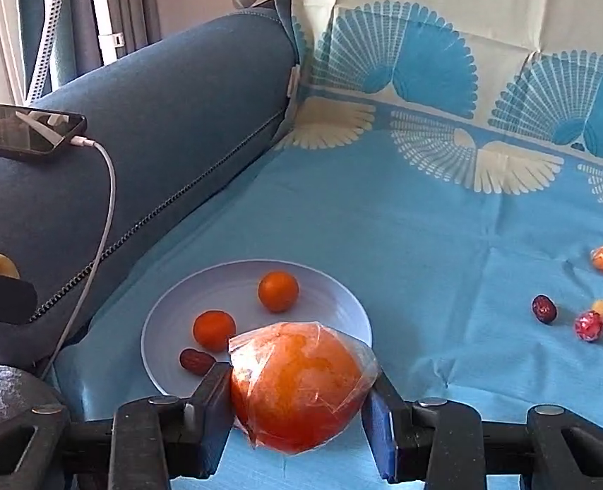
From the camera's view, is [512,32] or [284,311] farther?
[512,32]

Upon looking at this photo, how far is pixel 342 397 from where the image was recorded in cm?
12.4

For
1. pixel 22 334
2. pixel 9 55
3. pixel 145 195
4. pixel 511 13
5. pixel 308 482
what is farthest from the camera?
pixel 9 55

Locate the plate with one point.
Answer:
[347,303]

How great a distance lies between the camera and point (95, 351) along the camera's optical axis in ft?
1.431

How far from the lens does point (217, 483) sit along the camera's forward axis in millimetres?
368

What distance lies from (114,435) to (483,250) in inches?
22.00

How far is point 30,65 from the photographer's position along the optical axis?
0.997m

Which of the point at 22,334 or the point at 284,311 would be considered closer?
the point at 22,334

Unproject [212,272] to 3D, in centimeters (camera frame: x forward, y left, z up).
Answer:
(51.9, 8.8, -2.7)

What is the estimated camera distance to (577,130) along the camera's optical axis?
0.706 m

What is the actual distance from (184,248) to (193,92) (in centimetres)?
20.6

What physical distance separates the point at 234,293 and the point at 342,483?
22.3 centimetres

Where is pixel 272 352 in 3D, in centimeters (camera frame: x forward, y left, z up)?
(13.0, 0.7, -2.7)

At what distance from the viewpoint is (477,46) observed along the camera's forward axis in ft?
2.366

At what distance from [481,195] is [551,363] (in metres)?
0.287

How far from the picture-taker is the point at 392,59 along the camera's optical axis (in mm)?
777

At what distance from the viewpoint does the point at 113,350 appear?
17.36 inches
